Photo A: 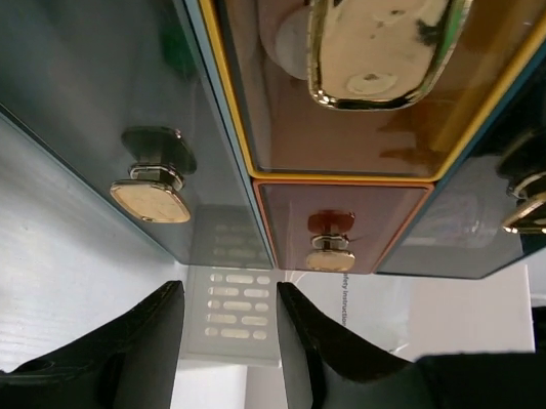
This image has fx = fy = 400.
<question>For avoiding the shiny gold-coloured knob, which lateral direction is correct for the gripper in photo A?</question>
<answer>left</answer>
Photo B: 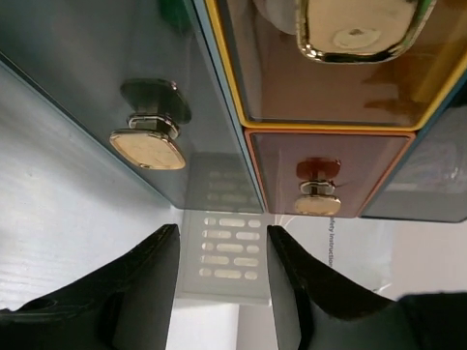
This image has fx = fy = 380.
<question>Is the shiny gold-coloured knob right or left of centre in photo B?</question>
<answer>right</answer>
